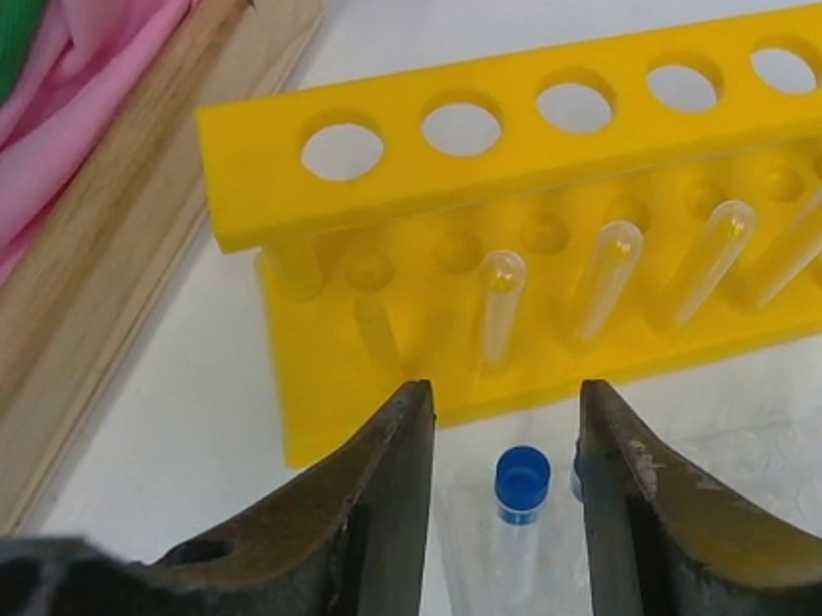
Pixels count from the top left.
Taking the small blue stopper at [525, 469] as reference, the yellow tube rack at [670, 239] appears on the right side in the photo.
the yellow tube rack at [670, 239] is the destination; in depth from the camera, the small blue stopper at [525, 469] goes farther
Vertical direction in the photo, the small blue stopper at [525, 469] to the yellow tube rack at [670, 239]: up.
